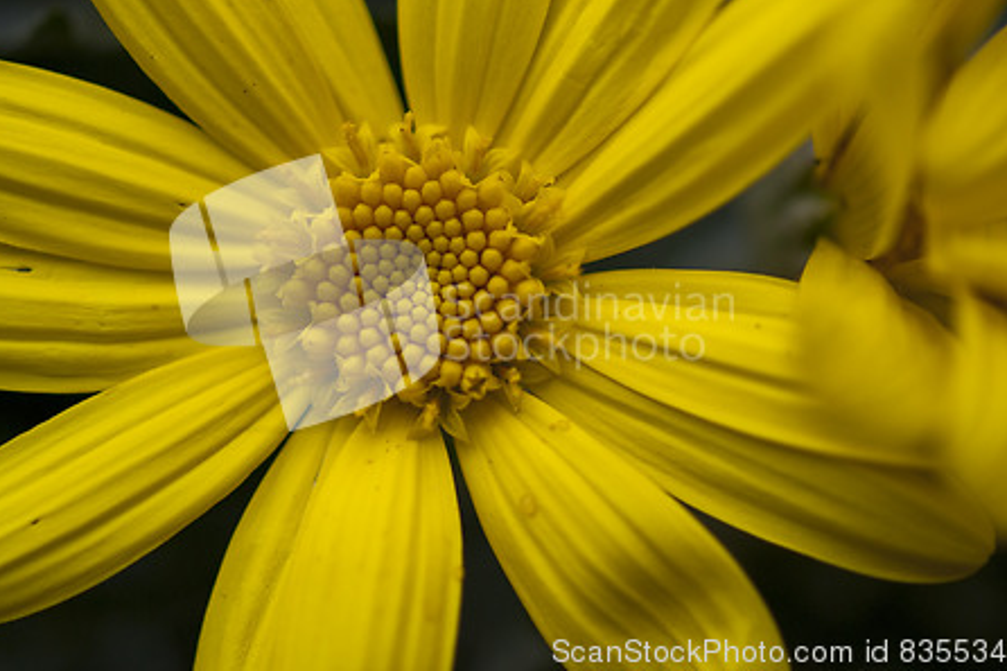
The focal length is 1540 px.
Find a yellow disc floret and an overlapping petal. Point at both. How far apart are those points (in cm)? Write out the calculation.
Yellow disc floret: at (436, 242), depth ≈ 8.7 cm
Overlapping petal: at (759, 434), depth ≈ 7.8 cm
Gap across the image ≈ 1.9 cm
Depth gap = 8.7 − 7.8 = 0.9 cm
Distance = √(gap across the image² + depth gap²) = √(1.9² + 0.9²) = 2.1 cm
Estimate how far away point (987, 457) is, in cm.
6.7
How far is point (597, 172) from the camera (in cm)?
8.3
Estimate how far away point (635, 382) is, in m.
0.08
